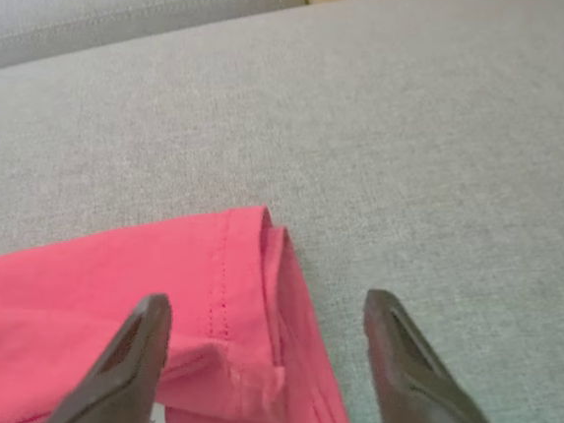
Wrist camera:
**Distance to the point at 416,224 exceeds distance to the point at 489,345 by how much?**
38 millimetres

**Is the distance from the camera to the point at 324,360 smaller than the distance from the camera to the point at 42,391? Answer yes or no.**
no

**Tell me the distance from the camera to the point at 505,331.**
164 millimetres

**The point at 21,98 vs the point at 17,398: is the first one nearer the camera? Answer yes or no.**
no

**How far do you reckon the point at 42,391 is from the point at 324,360?**
87 millimetres

